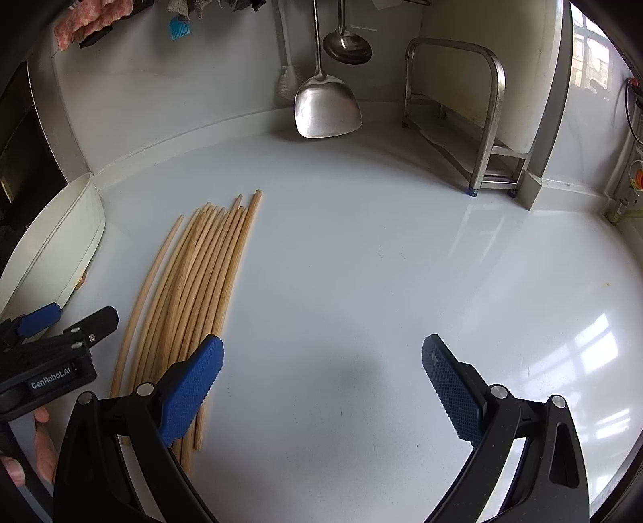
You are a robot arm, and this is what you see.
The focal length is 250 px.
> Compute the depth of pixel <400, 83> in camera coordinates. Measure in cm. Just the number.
31.5
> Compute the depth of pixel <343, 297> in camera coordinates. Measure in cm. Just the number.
16.6
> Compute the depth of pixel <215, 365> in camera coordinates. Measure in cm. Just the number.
10.3
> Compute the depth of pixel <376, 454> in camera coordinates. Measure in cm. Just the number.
10.5
